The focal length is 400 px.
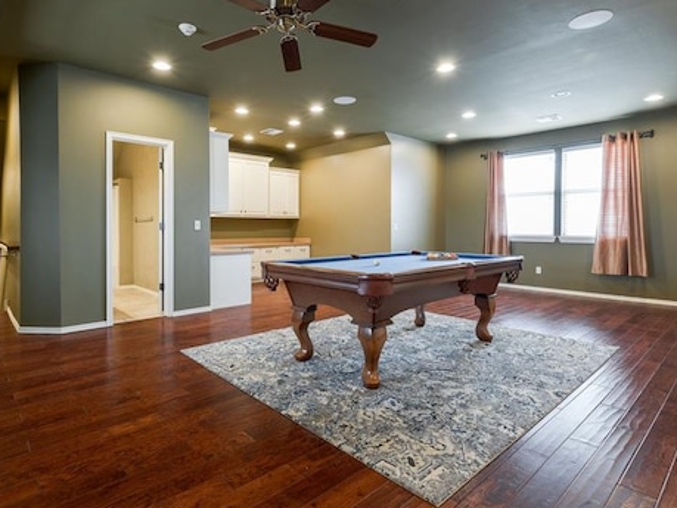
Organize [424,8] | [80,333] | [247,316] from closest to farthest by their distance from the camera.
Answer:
[424,8]
[80,333]
[247,316]

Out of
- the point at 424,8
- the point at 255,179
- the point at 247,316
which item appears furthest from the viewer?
the point at 255,179

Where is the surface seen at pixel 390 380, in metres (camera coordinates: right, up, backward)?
(0.34, -0.87, -2.87)

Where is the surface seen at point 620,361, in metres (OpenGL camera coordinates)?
(2.23, -0.84, -3.50)

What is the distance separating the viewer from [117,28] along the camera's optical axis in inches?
115

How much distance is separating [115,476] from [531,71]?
484cm

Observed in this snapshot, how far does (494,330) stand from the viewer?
4333mm

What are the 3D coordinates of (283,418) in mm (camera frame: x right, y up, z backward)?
(-324, -925, -2286)

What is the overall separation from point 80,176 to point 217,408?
292cm

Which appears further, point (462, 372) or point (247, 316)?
point (247, 316)

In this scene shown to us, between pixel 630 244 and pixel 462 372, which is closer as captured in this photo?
pixel 462 372

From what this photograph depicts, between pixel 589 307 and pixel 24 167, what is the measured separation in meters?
6.93

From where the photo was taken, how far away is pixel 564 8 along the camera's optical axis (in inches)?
117

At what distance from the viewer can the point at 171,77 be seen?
13.2 ft

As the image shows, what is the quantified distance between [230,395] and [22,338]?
2506 millimetres

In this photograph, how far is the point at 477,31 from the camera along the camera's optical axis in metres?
3.29

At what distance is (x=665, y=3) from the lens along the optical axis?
9.87 feet

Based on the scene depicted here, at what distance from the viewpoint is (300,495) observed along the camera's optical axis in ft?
5.43

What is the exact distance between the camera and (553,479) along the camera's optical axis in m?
1.88

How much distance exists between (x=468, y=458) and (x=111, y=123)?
4296 mm

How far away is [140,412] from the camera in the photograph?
89.3 inches

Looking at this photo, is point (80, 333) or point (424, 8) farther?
point (80, 333)

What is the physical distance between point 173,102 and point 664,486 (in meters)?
4.99
